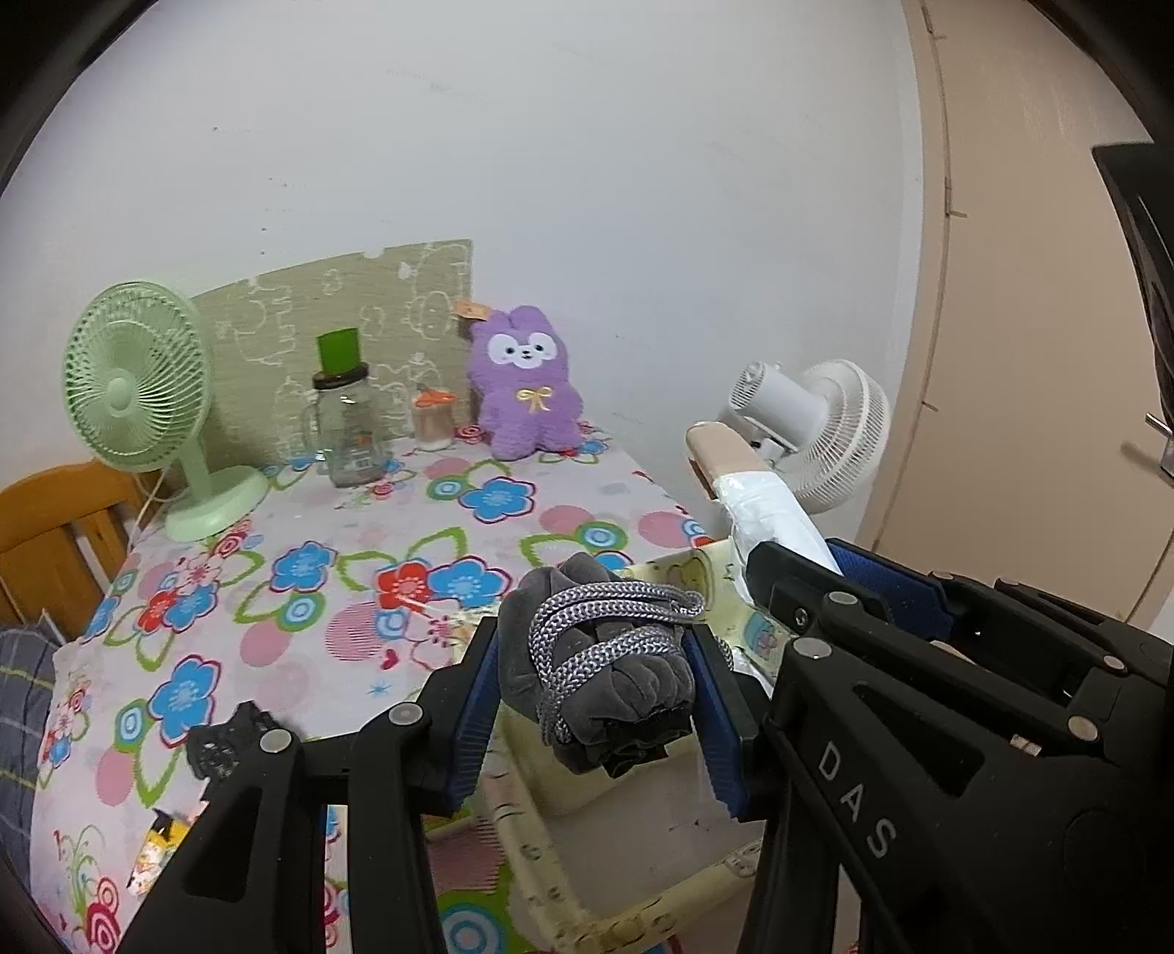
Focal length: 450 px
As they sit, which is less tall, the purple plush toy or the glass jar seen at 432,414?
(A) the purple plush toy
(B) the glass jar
B

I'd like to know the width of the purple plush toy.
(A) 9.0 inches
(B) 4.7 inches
B

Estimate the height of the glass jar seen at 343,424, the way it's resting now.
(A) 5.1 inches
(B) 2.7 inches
A

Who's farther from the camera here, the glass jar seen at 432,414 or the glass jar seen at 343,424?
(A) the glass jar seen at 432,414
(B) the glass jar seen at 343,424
A

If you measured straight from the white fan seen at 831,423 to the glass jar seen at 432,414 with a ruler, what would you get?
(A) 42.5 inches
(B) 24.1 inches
B

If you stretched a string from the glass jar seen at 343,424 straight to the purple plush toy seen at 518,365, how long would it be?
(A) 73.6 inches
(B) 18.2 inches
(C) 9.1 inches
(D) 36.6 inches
C

